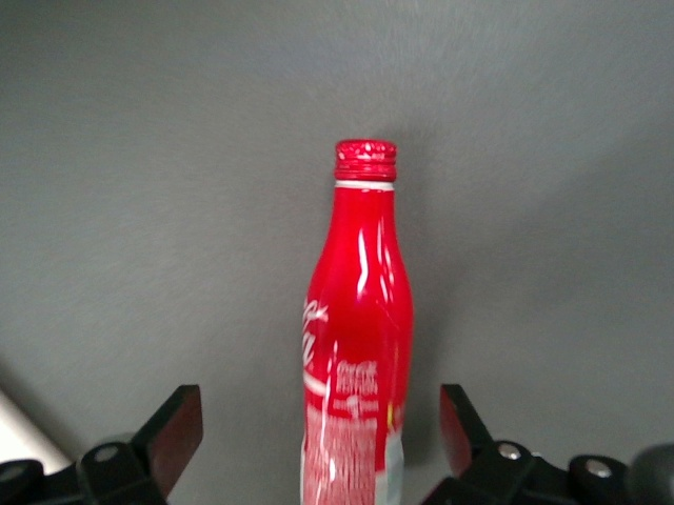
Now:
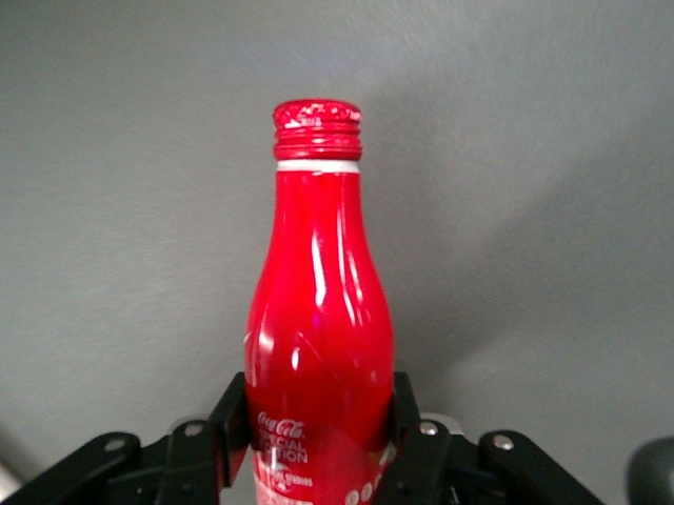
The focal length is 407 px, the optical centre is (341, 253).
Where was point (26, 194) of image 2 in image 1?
[55, 180]
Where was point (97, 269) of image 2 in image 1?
[113, 247]
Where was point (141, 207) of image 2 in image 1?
[153, 194]
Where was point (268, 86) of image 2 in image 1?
[264, 95]
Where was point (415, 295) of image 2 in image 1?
hidden
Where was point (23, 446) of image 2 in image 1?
[44, 400]
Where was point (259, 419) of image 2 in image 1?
moved
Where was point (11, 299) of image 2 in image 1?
[37, 271]
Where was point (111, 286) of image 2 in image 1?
[124, 262]
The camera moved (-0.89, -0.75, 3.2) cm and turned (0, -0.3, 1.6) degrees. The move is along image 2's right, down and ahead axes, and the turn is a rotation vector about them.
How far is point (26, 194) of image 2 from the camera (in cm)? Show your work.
Same point in image 1: (55, 180)
Lens distortion: small
Corrected for the turn = (55, 180) rotated by (0, 0.3, -1.6) degrees = (56, 188)
Shift in x = 56 - 26 = 30 px
Pixels from centre = 56 - 341 = -285 px
Depth = (focal length * move right - pixels from centre * move ahead) / shift = (407 * (-0.89) - (-285) * 3.2) / 30 = (-362.23 - (-912)) / 30 = 549.77 / 30 = 18.3 cm
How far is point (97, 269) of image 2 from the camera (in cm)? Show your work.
Same point in image 1: (113, 247)
Lens distortion: small
Corrected for the turn = (113, 247) rotated by (0, 0.3, -1.6) degrees = (116, 253)
Shift in x = 116 - 97 = 19 px
Pixels from centre = 116 - 341 = -225 px
Depth = (focal length * move right - pixels from centre * move ahead) / shift = (407 * (-0.89) - (-225) * 3.2) / 19 = (-362.23 - (-720)) / 19 = 357.77 / 19 = 18.8 cm
